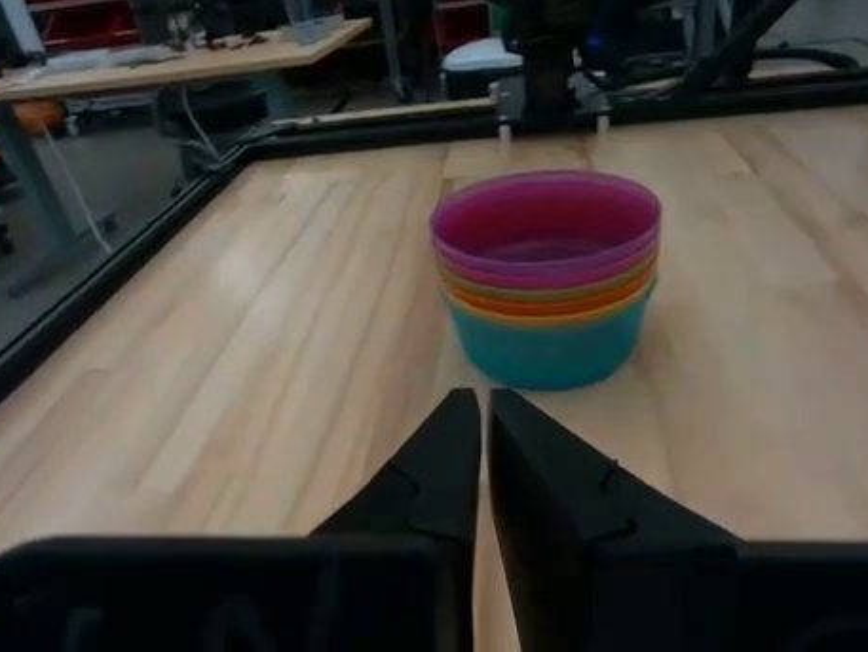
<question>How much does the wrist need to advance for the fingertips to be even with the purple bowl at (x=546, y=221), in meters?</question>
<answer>~0.274 m.</answer>
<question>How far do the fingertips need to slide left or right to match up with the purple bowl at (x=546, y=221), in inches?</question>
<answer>2.2 in right.</answer>
